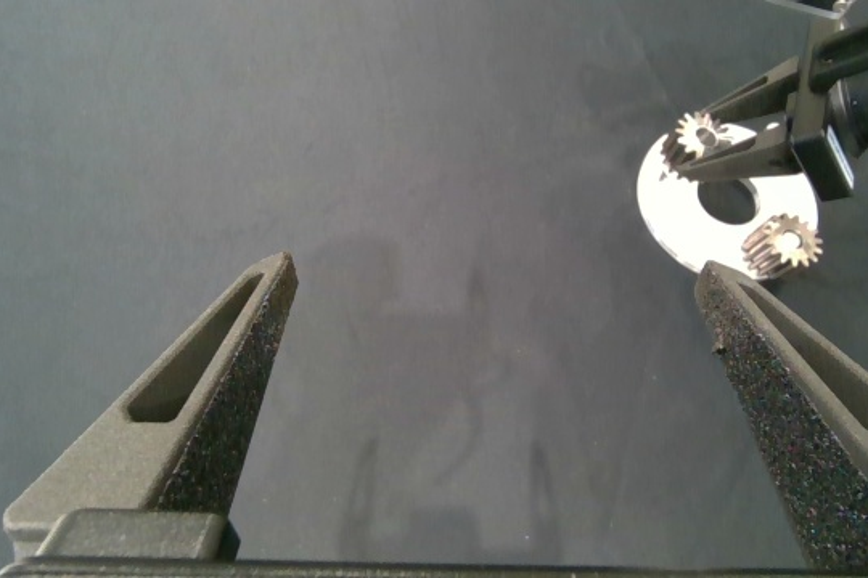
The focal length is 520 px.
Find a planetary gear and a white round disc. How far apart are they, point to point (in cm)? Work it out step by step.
Planetary gear: pixel (783, 243), depth ≈ 34.8 cm
White round disc: pixel (698, 240), depth ≈ 37.6 cm
Difference across the image ≈ 4.5 cm
Depth difference = 37.6 − 34.8 = 2.8 cm
Total distance = √(difference across the image² + depth difference²) = √(4.5² + 2.8²) = 5.3 cm
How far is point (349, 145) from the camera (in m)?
0.395
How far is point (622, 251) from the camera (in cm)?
37.5
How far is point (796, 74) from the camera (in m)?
0.310
